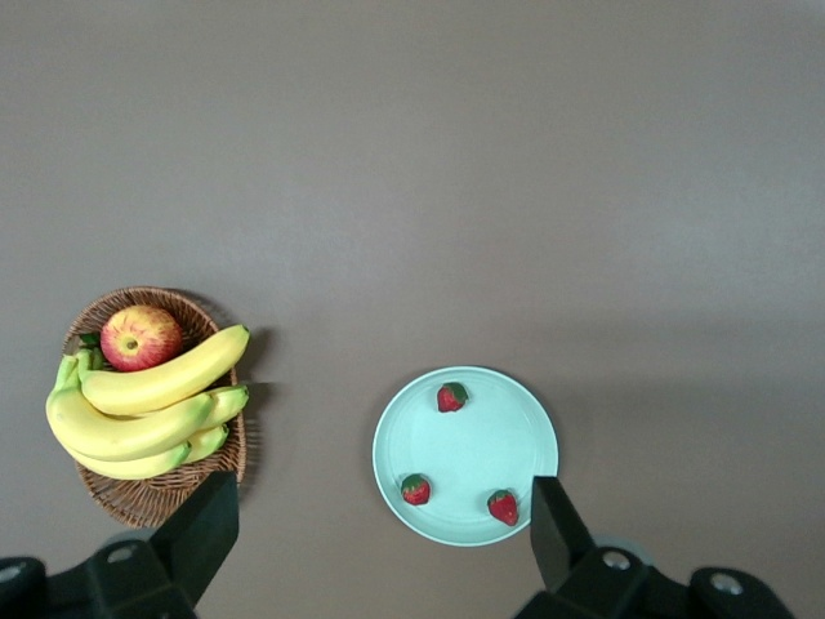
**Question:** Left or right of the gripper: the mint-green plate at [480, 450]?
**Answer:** Going by the photo, right.

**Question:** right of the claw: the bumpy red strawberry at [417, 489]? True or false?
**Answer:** True

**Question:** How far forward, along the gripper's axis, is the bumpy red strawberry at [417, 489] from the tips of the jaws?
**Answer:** That'd be 36.9 cm.

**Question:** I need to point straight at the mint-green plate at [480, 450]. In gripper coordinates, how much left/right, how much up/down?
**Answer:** To line the gripper up with the mint-green plate at [480, 450] in its own frame, it should move 8.0 cm to the right and 12.3 cm down.

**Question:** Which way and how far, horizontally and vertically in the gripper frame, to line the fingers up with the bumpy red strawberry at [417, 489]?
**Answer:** Move 1.0 cm to the right and 16.1 cm down.

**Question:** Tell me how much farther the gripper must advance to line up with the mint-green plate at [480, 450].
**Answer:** About 38.2 cm.

